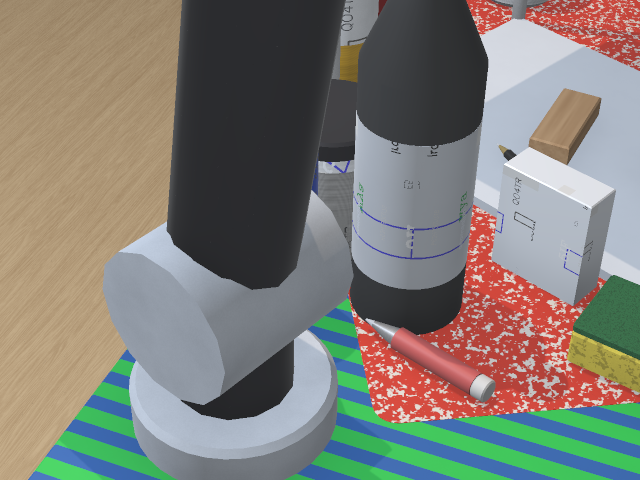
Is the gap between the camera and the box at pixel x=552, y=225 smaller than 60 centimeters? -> No.
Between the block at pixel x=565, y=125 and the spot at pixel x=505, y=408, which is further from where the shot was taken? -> The block at pixel x=565, y=125.
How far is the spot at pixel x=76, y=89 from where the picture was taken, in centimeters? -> 270.8 centimeters.
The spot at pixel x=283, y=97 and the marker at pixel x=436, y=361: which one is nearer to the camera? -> The spot at pixel x=283, y=97.
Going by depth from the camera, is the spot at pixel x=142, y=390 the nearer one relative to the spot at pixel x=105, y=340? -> Yes.
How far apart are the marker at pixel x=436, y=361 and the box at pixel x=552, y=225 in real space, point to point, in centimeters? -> 12.3 centimeters.
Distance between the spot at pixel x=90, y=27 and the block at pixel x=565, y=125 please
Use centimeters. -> 215.5 centimeters.
